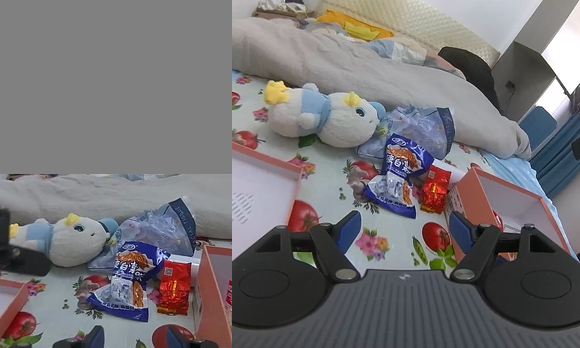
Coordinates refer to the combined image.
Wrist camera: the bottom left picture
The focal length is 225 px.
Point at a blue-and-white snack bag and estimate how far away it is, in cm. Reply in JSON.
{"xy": [129, 283], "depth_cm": 40.1}
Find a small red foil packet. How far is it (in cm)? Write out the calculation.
Location: (174, 291)
Endpoints: (159, 286), (190, 289)
Size in pixels = √((190 − 159)² + (289 − 286)²) = 31 px
True size ≈ 5.6 cm
Distance from the camera = focal length × true size ÷ size in pixels = 225 × 5.6 ÷ 31 = 40.6 cm
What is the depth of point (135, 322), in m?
0.36
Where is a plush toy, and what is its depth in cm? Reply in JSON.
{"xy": [71, 238], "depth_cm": 42.8}
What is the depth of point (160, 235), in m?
0.47
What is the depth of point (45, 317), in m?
0.36
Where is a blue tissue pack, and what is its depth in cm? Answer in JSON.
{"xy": [162, 229], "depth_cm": 47.3}
